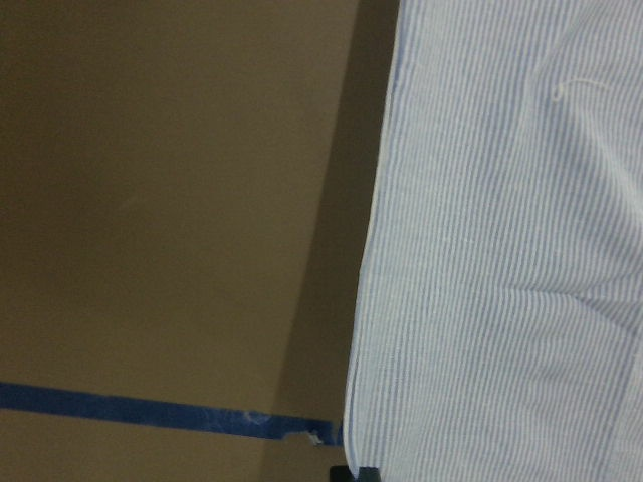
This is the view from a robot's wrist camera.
- What is the Euclidean distance between the point at (x=62, y=41) and the point at (x=229, y=371)? In millimetres, please. Leave out the unit.
= 131
- Distance of the point at (x=518, y=306) from the lens? In millimetres, please. Leave out the unit.
= 189
- Is it the point at (x=602, y=392) or the point at (x=62, y=41) that's farther from the camera?
= point at (x=602, y=392)
- Quick one: depth of the point at (x=403, y=108)? In millimetres, please. Leave out the unit.
= 176
